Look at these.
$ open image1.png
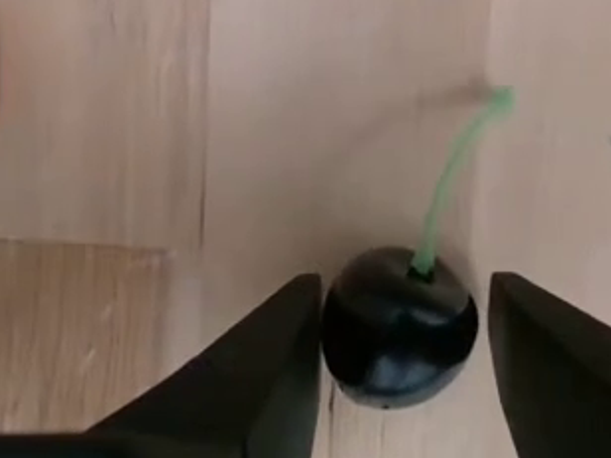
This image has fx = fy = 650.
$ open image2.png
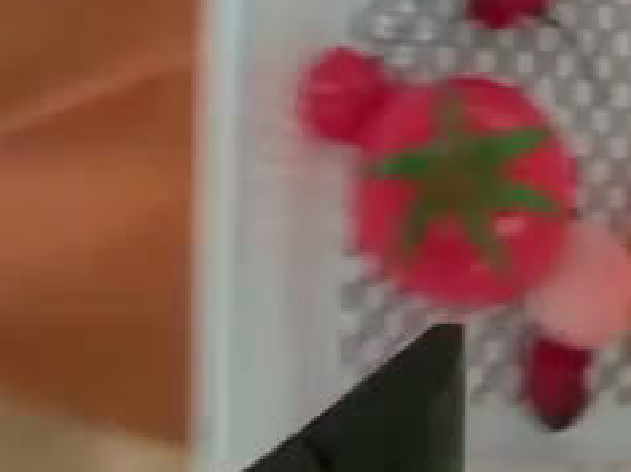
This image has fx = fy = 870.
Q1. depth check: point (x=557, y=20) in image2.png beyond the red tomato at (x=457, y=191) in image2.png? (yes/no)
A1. yes

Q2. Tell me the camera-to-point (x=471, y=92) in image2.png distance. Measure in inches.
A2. 7.7 inches

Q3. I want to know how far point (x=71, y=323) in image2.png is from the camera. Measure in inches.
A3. 8.6 inches

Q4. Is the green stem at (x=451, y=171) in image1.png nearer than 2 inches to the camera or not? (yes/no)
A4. no

